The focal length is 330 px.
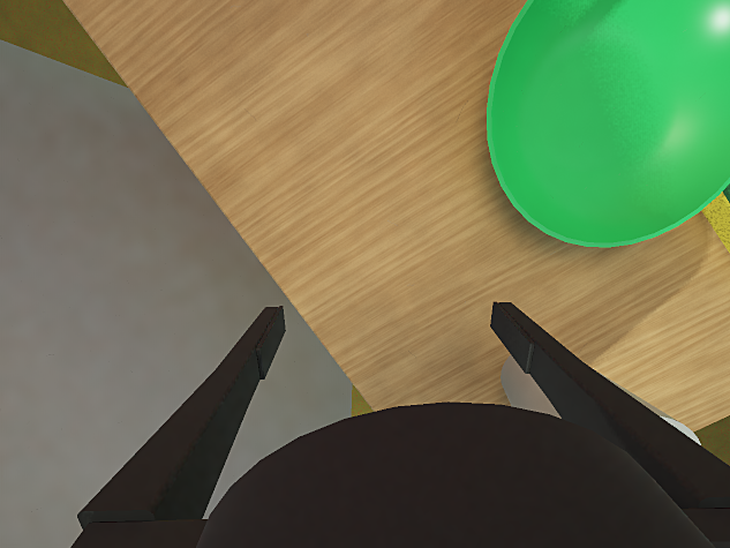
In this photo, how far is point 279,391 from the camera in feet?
1.599

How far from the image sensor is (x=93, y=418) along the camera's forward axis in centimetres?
25.0

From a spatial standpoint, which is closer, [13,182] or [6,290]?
[6,290]

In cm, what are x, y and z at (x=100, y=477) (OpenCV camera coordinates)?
(-18.5, 14.3, 23.4)

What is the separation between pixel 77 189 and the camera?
1.173ft

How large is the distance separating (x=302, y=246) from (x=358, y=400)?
107.4 cm

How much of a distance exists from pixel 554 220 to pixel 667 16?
0.139 metres

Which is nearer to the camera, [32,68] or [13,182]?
[13,182]

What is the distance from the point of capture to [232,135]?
9.20 inches

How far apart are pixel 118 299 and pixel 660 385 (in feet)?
1.692

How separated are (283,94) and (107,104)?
44.9 centimetres

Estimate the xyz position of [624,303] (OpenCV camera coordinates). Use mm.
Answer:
(216, 25, 276)

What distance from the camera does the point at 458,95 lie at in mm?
229

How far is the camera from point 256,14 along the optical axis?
8.40 inches

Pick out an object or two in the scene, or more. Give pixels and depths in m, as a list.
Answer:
- bowl (614, 113): 0.230 m

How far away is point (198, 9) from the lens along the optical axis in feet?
0.696

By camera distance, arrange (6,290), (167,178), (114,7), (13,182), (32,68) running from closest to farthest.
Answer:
(114,7)
(6,290)
(13,182)
(32,68)
(167,178)

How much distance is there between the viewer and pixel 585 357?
0.289m
